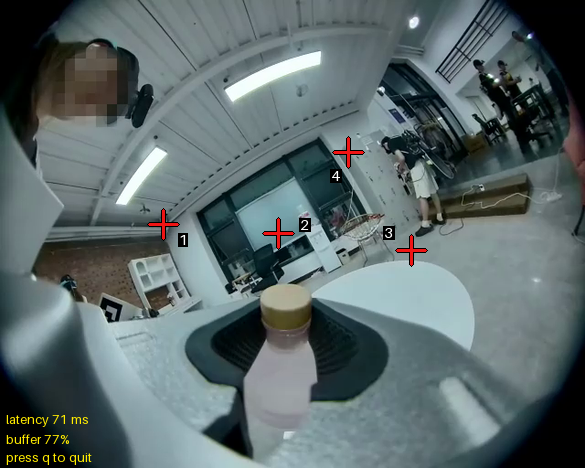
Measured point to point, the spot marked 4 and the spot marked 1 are 4.44 m apart.
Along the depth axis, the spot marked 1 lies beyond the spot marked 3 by 1.37 m.
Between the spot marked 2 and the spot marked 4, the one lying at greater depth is the spot marked 2.
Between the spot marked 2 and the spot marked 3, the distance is 2.44 m.
